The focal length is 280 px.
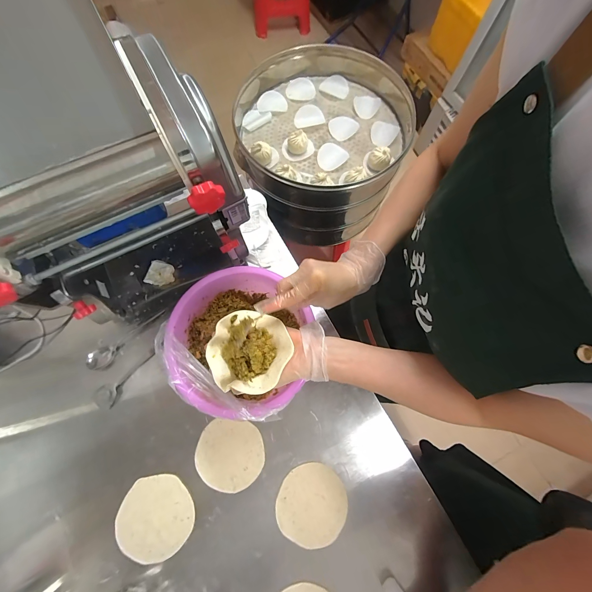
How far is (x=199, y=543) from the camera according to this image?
1.655ft

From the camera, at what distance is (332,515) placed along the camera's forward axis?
516mm

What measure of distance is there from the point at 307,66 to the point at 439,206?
91.7cm

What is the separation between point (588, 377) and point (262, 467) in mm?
517

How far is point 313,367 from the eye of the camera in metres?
0.37

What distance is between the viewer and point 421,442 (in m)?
0.96

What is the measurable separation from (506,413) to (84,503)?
0.92 meters

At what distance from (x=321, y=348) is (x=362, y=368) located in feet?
0.19

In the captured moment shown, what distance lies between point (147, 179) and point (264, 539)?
63.1cm

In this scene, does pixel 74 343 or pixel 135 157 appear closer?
pixel 135 157

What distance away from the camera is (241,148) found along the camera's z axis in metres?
0.78

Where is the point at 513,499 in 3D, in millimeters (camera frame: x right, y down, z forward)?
(466, 436, 598)

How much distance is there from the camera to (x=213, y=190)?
339 millimetres

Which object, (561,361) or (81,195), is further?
(81,195)

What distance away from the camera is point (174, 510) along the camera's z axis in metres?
0.52

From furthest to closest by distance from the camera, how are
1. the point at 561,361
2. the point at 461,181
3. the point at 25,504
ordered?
1. the point at 25,504
2. the point at 461,181
3. the point at 561,361

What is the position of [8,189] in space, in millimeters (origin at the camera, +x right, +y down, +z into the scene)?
(-379, -141, 368)

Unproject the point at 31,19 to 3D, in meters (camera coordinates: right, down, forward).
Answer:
(-0.378, -0.395, 0.398)

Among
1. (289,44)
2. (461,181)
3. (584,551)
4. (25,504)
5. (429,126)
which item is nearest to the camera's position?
(461,181)

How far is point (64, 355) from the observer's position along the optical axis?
29.84 inches

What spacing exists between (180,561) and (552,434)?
24.08 inches

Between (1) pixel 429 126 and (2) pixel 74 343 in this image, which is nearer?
(2) pixel 74 343

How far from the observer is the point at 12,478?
0.61 metres
